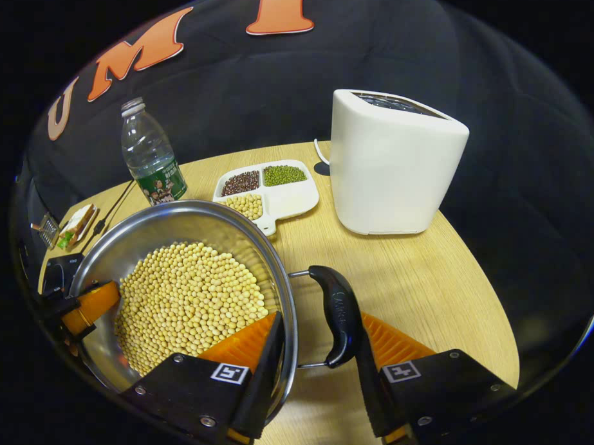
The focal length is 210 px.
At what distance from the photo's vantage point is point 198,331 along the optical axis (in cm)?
15.0

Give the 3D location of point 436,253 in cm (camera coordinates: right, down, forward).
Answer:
(17.2, 3.9, 22.0)

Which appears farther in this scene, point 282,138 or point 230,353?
point 282,138

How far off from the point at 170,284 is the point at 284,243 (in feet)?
0.47

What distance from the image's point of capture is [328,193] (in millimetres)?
319

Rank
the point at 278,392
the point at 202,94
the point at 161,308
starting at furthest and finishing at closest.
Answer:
the point at 202,94 > the point at 161,308 > the point at 278,392

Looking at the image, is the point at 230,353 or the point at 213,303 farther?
the point at 213,303

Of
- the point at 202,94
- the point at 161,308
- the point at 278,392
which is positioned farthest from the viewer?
the point at 202,94

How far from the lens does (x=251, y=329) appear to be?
0.10 meters

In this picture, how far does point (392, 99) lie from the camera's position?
0.27 meters

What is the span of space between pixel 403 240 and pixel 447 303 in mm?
104

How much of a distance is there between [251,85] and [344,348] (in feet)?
1.84

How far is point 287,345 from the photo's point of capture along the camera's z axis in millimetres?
97

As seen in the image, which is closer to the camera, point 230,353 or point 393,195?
point 230,353

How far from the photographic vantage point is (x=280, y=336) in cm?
10.3

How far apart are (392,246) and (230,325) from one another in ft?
0.66

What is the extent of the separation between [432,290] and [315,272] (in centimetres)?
14.5

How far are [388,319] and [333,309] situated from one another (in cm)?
9.5

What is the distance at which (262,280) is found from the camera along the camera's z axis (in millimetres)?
182

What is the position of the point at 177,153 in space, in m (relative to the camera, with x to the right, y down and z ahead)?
(-0.339, -0.232, 0.510)

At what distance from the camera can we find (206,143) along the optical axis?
1.662 feet

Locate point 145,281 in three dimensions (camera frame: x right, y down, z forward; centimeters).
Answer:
(-17.8, 7.1, 19.0)

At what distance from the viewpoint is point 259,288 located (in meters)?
0.18
